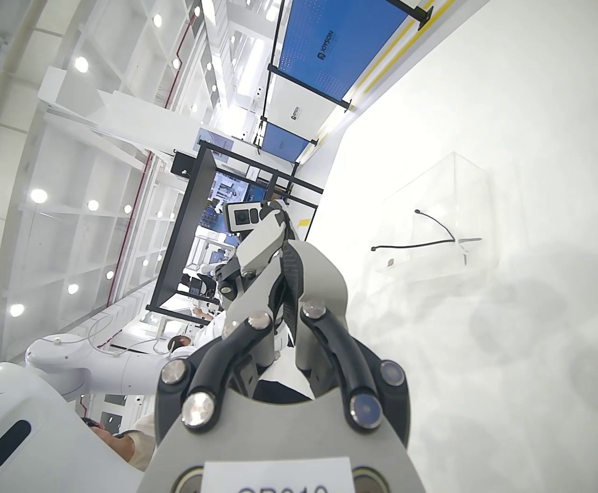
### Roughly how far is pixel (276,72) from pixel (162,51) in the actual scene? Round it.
11ft

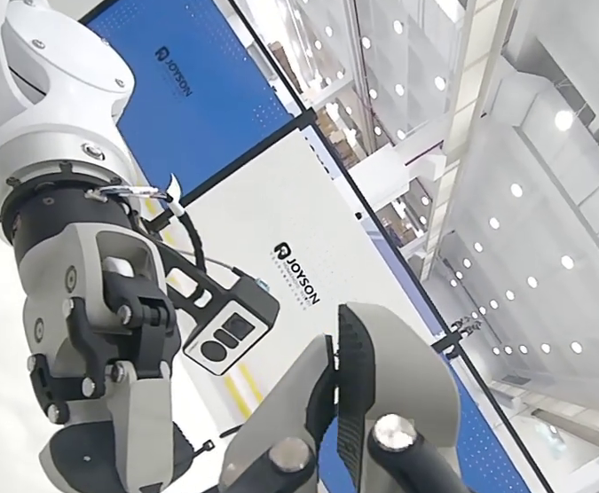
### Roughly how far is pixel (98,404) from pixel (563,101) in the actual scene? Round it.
18ft

